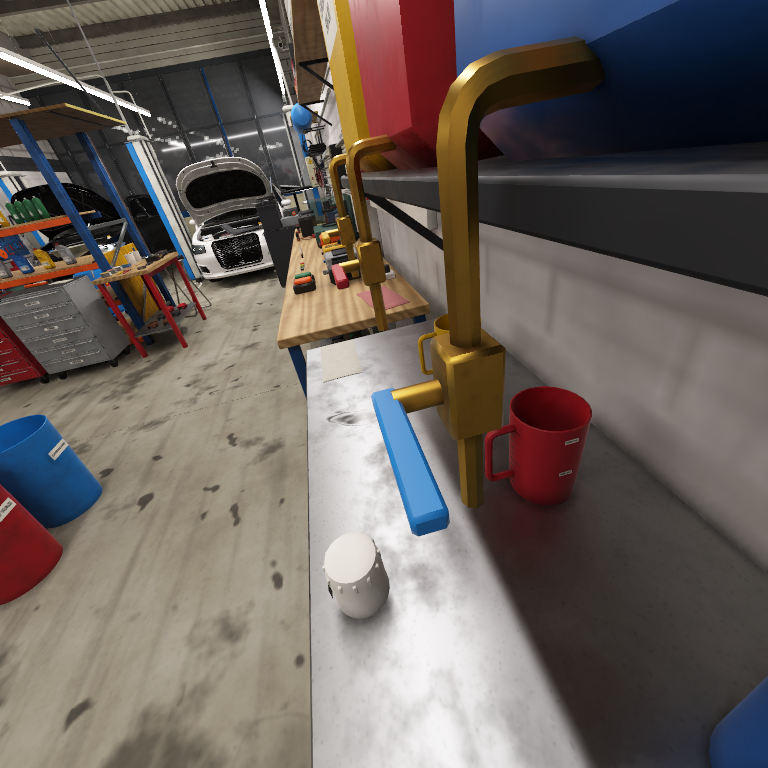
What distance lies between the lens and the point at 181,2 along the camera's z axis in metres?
7.830

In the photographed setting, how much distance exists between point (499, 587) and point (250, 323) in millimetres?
4365

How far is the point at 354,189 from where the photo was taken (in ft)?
1.482

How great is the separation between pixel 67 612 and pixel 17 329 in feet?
10.916

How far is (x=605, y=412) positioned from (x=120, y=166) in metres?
13.485

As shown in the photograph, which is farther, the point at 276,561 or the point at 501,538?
the point at 276,561

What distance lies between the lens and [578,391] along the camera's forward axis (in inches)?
27.49

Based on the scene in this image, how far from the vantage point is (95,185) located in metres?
9.764

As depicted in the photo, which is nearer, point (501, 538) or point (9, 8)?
point (501, 538)

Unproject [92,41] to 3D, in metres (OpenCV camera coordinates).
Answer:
(-7.139, -8.388, 8.325)

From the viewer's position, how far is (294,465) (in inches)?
79.56

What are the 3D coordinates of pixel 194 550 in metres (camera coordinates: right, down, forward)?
(-0.920, 0.808, 1.650)

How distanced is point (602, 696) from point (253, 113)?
12.836 meters

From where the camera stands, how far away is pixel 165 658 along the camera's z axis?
1.278 meters

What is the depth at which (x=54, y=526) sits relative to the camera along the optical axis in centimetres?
193.0

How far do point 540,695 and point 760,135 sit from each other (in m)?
0.489

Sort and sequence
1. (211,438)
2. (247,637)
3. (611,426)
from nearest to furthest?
(611,426)
(247,637)
(211,438)

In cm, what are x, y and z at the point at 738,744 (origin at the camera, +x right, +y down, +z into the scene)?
(28.4, 28.9, 27.2)

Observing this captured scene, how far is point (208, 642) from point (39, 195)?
842.4 centimetres

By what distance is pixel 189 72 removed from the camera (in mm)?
8975

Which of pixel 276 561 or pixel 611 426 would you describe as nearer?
pixel 611 426

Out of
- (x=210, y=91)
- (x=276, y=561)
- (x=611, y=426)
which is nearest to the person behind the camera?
(x=611, y=426)

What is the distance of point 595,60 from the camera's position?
0.427 ft
